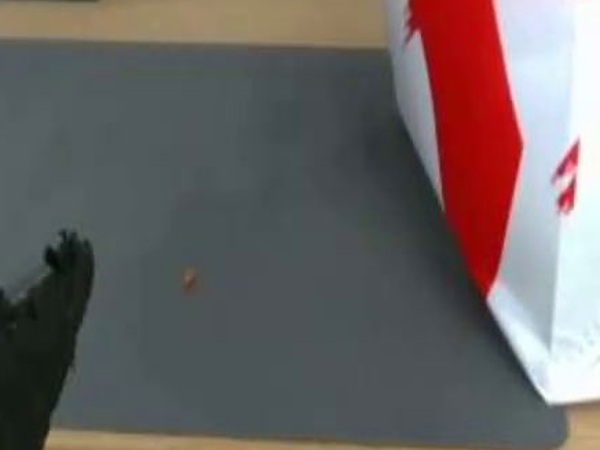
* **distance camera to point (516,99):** 271 millimetres
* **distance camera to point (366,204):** 443 millimetres
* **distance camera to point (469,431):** 304 millimetres
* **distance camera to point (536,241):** 283 millimetres
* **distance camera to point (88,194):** 452 millimetres
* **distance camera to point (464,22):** 286 millimetres
